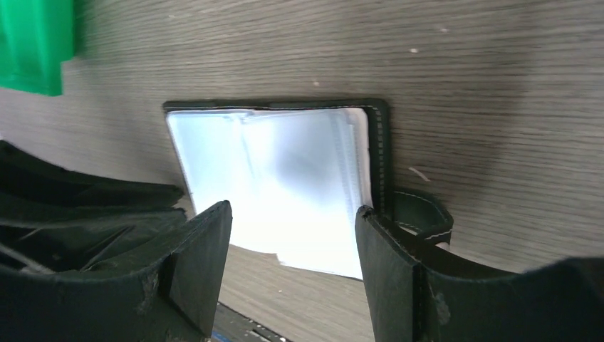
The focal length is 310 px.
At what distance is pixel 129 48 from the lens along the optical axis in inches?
8.22

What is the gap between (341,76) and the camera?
13.4 centimetres

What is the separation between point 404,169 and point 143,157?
221 millimetres

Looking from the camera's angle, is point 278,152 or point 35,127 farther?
point 35,127

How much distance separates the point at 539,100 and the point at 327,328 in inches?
7.55

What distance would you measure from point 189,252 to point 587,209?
0.440 feet

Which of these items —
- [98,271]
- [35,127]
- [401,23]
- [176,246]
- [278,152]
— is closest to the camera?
[98,271]

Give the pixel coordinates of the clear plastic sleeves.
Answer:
(284, 171)

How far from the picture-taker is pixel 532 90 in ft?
0.327

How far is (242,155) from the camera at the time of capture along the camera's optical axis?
0.582ft

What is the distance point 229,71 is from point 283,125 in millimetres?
48

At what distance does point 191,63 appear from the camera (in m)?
0.181

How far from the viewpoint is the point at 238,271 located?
0.259m

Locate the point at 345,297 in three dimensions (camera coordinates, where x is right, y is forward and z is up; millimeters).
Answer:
(30, 196, -78)

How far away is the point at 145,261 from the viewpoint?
0.080 m

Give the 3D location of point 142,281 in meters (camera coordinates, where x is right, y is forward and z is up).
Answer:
(-0.033, 0.066, -0.023)

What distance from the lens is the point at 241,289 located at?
26.9cm

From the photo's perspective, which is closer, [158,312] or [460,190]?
[158,312]
